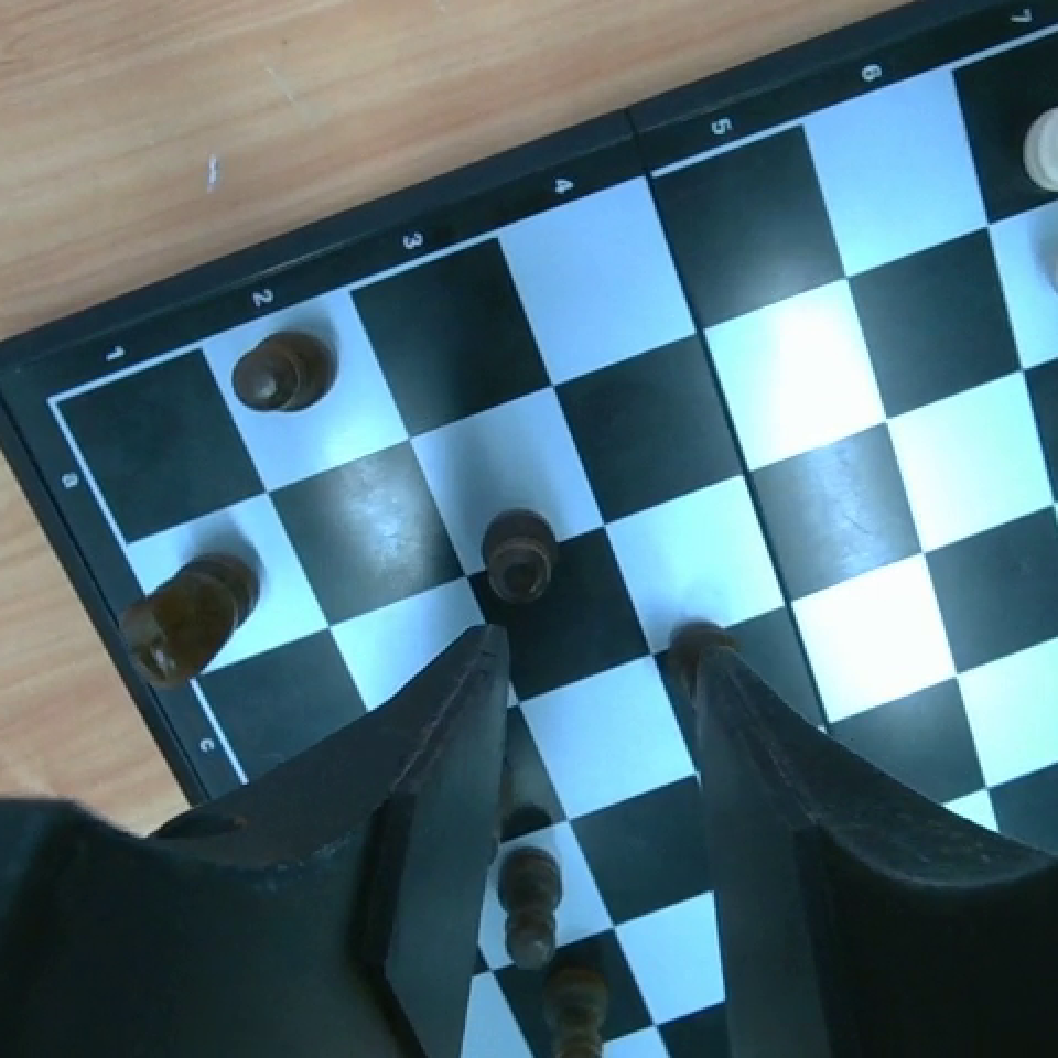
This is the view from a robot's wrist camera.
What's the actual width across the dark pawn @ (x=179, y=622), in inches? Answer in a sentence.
To grasp the dark pawn @ (x=179, y=622), the gripper must open about 0.6 inches.
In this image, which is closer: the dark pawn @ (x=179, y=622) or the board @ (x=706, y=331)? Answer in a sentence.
Of the dark pawn @ (x=179, y=622) and the board @ (x=706, y=331), the one in front from the camera's view is the dark pawn.
